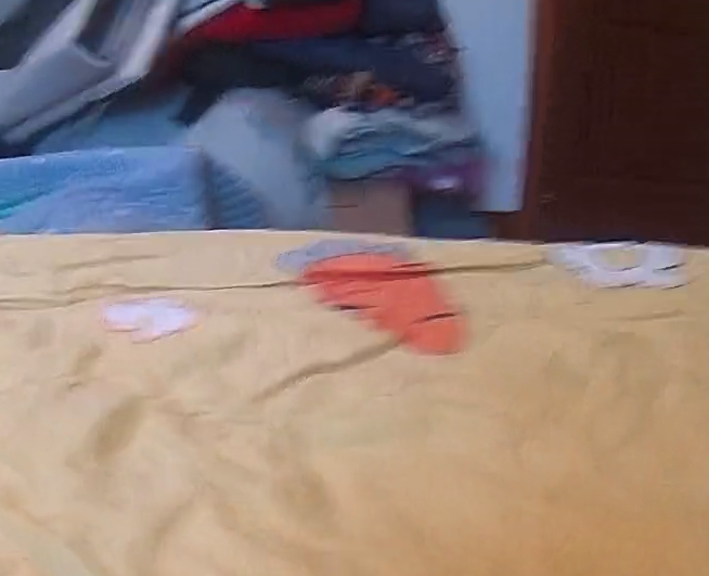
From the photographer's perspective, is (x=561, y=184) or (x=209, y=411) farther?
(x=561, y=184)

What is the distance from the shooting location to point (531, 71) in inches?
92.38

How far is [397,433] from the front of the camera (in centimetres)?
35.6

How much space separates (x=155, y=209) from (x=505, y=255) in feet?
1.26

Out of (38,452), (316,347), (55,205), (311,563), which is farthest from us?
(55,205)

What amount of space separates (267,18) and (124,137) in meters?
0.41

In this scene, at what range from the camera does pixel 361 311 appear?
48.0 cm

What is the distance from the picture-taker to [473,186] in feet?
7.07

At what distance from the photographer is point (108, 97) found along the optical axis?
1.69 meters

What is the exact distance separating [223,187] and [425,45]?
1294 mm

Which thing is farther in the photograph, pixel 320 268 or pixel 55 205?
pixel 55 205

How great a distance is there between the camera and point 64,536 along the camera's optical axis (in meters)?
0.28

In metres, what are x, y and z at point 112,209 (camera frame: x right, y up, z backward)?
(-0.241, 0.083, -0.790)

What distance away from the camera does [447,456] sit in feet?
1.11

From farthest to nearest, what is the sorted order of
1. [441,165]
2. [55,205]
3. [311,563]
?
[441,165], [55,205], [311,563]

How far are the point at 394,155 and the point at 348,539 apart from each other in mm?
1755

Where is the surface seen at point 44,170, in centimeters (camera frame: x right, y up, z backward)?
(-33.5, 13.7, -84.0)

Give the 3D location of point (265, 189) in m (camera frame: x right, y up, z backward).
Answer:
(-0.201, 0.226, -1.834)

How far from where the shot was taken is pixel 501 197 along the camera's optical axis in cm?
246.2

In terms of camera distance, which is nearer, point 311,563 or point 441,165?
point 311,563

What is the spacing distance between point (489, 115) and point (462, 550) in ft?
7.32

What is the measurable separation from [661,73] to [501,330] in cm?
221.4

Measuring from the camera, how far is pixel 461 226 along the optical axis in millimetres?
2225
